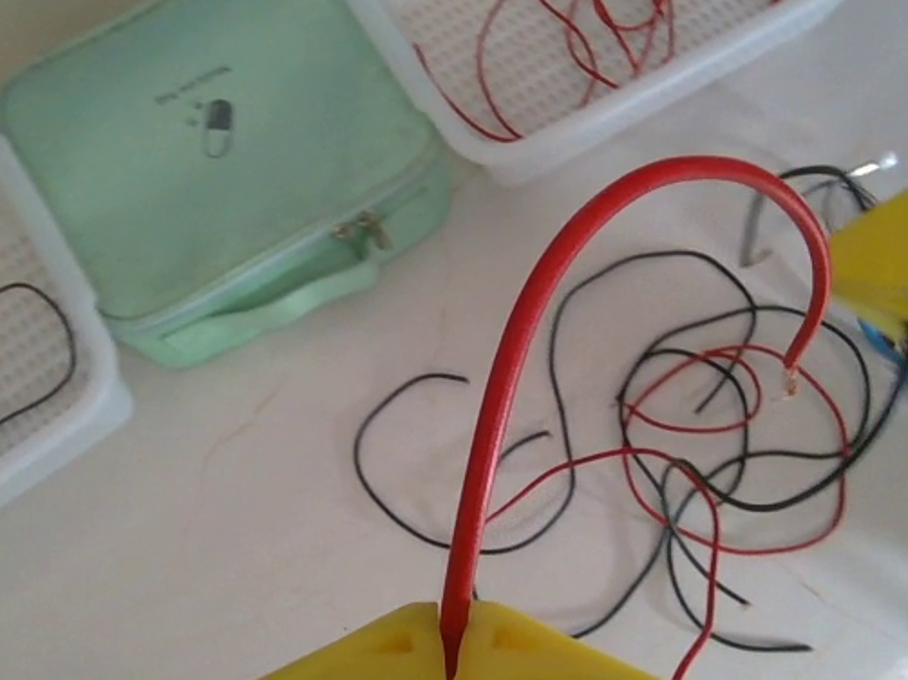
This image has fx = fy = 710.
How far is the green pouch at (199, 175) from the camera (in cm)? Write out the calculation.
Real span ≈ 22.1 cm
Edge pixels: (71, 245), (388, 74)
Span in the image = √((388 − 71)² + (245 − 74)²) = 360 px
Distance from the camera = focal length × real span / span in the image = 710 × 22.1 / 360 = 43.6 cm
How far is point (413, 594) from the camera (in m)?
0.446
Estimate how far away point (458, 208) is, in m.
0.514
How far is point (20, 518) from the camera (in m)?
0.484
